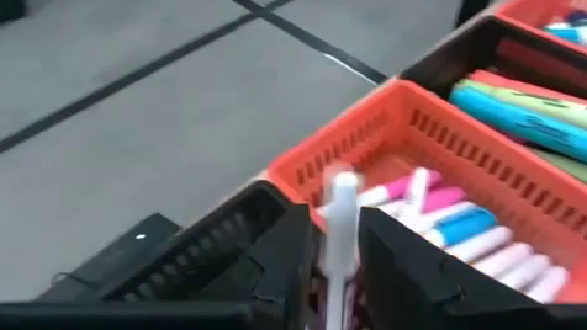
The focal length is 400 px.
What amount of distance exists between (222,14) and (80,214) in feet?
4.105

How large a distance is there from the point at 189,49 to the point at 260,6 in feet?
1.629

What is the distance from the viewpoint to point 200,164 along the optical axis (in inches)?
54.50

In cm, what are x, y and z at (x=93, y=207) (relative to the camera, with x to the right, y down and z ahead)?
(-64.0, 13.5, 128.5)

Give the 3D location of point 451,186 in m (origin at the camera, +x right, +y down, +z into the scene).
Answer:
(0.099, 0.013, 0.248)

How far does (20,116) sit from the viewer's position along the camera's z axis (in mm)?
1586

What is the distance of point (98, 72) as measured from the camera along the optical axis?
1758 mm

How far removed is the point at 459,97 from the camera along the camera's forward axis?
0.821 ft

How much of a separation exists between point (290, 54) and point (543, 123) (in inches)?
64.05

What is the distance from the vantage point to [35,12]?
2122 millimetres

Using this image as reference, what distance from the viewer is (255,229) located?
221mm

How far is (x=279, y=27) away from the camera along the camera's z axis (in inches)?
76.57

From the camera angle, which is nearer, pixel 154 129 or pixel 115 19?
pixel 154 129

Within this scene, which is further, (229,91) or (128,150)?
(229,91)

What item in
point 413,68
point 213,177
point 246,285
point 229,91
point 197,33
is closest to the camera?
point 246,285

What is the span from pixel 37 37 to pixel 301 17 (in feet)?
4.293

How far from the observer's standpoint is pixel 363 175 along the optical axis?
26.3 cm

